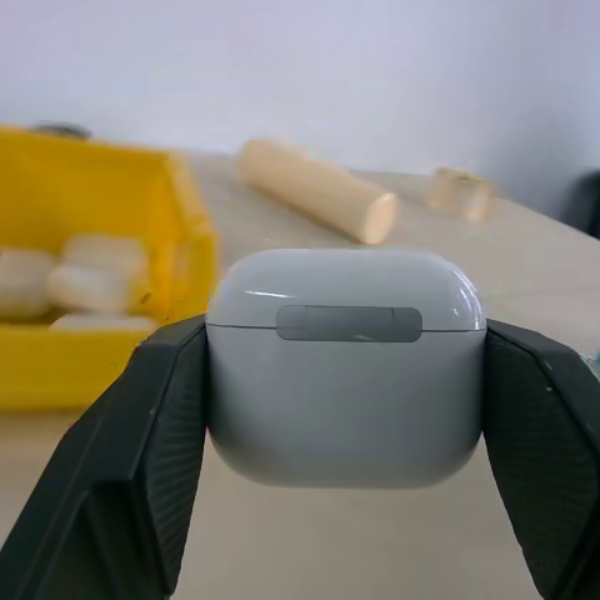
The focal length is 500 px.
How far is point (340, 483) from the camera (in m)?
0.087
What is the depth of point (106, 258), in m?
0.292
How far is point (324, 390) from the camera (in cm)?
8.6
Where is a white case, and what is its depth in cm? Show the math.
Location: (346, 364)
Edges: (210, 368), (481, 368)
Span in the image = 481 - 210 = 271 px
Physical span ~ 4.8 cm
Distance = focal length * physical span / span in the image = 500 * 4.8 / 271 = 8.9 cm
